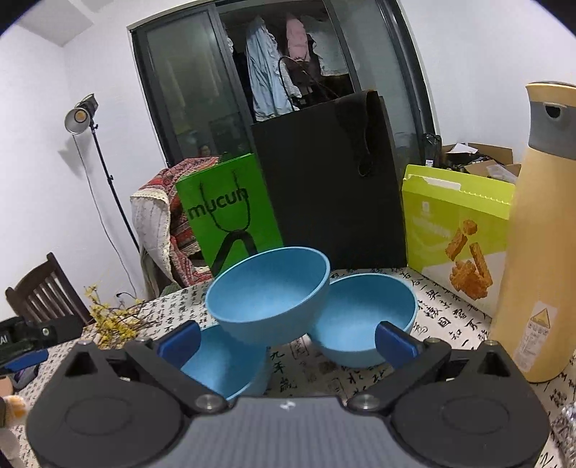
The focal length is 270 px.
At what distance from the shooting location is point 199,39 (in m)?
1.46

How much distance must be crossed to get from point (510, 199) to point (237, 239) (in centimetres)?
50.4

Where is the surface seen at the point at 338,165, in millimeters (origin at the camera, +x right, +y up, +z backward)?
(88, 169, -451)

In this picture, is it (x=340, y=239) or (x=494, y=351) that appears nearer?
(x=494, y=351)

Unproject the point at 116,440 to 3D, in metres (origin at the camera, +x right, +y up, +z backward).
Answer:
(-0.034, -0.035, -0.035)

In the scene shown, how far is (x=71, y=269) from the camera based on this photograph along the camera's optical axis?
114.9cm

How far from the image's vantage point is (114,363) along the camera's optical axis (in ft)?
0.24

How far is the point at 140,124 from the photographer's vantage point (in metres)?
1.52

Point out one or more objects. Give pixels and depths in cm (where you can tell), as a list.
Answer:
- tall yellow bottle (536, 234)
- stand (81, 115): 110.7 cm
- lime box (457, 230): 33.4 cm
- top bowl (270, 295): 38.4 cm

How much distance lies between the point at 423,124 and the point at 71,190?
2.98 meters

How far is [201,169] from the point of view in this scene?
3.698 feet

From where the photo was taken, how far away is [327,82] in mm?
2449

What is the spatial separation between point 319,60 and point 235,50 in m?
0.90

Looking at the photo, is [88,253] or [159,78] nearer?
[88,253]

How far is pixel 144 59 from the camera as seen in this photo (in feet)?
4.53

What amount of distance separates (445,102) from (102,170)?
9.790 feet

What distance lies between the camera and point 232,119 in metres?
1.82

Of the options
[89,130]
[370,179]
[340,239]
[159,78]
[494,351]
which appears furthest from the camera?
[159,78]
